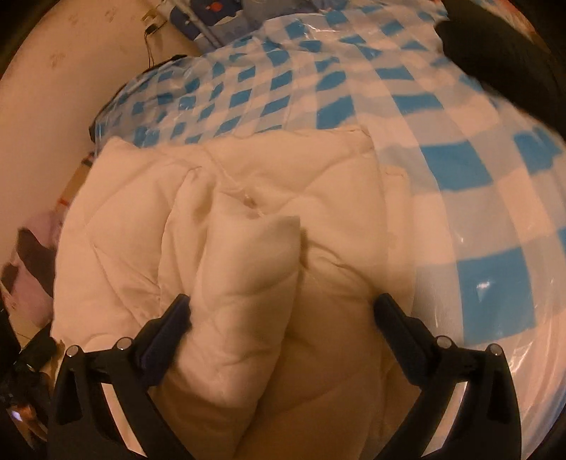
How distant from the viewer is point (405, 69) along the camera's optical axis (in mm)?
242

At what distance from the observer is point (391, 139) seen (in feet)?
0.61

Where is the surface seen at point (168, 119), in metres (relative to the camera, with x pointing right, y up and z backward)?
(-0.371, 0.380, -0.552)

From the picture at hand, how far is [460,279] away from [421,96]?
23.9 cm

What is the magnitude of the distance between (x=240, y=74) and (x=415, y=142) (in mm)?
548

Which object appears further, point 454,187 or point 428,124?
point 428,124

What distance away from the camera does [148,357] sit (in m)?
0.06

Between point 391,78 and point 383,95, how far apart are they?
6.8 centimetres

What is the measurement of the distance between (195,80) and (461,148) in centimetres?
77.4

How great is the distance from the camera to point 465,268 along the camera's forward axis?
108mm

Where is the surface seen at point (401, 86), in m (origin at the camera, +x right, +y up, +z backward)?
(0.169, 0.218, -0.224)

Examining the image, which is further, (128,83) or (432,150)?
(128,83)

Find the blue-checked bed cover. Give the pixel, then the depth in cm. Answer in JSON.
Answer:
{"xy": [460, 166], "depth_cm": 13.8}

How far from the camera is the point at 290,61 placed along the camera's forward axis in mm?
403

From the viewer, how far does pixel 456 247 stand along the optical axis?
0.388 feet

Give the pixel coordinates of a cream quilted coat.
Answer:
[248, 219]

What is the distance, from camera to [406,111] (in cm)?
19.5

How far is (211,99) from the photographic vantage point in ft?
1.70

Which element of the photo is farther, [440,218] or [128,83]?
[128,83]
